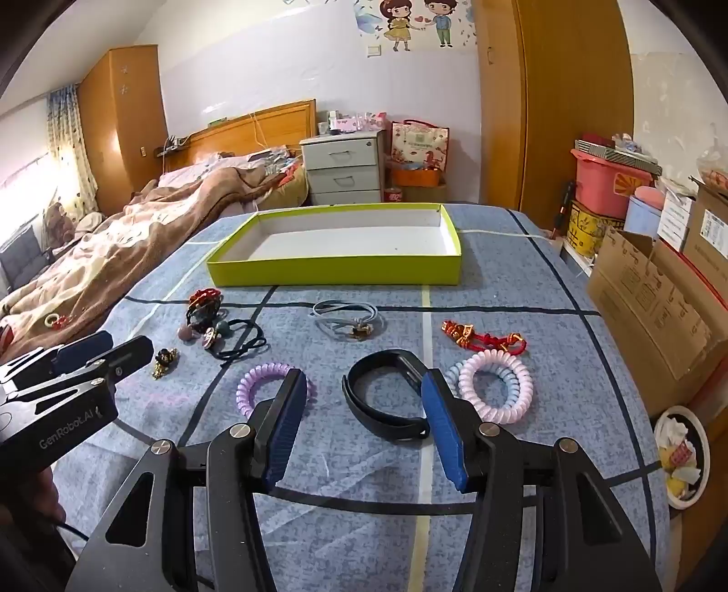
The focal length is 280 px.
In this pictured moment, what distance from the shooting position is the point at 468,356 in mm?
191

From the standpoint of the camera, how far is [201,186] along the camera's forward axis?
96.3 centimetres

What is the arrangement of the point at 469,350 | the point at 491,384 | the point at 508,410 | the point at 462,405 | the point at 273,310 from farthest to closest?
the point at 273,310 > the point at 469,350 > the point at 491,384 > the point at 508,410 > the point at 462,405

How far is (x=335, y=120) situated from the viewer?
56.79 inches

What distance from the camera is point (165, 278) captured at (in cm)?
33.5

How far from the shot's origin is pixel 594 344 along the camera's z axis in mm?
177

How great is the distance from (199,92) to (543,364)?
258.9 centimetres

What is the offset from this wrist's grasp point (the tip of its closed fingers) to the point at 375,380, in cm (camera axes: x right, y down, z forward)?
(0.8, 1.3, 5.4)

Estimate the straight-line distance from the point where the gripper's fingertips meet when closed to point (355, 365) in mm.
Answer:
50

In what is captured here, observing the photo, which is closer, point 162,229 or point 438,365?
point 438,365

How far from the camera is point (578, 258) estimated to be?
30.83 inches

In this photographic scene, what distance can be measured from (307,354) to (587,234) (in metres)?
1.05

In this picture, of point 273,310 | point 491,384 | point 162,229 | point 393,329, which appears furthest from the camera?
point 162,229

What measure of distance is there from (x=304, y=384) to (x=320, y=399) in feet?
0.23

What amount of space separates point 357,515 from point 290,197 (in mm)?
1350

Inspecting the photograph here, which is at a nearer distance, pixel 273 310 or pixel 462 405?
pixel 462 405

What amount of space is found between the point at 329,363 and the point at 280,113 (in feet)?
6.16

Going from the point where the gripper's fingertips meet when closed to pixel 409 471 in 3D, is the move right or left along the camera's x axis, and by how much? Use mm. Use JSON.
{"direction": "right", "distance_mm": 25}

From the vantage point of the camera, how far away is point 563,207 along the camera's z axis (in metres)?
0.83

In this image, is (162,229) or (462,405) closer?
(462,405)

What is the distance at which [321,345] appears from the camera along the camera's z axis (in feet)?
0.70

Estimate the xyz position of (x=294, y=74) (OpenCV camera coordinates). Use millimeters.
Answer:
(-449, -1544, 1349)

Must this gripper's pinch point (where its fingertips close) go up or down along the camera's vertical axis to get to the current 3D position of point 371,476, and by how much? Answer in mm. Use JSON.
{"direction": "down", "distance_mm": 55}

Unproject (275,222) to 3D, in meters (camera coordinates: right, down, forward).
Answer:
(-0.131, -0.125, 0.396)

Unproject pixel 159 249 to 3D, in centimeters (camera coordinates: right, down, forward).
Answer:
(-54.4, -15.3, 60.1)

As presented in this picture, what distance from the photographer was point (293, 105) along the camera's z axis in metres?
1.42
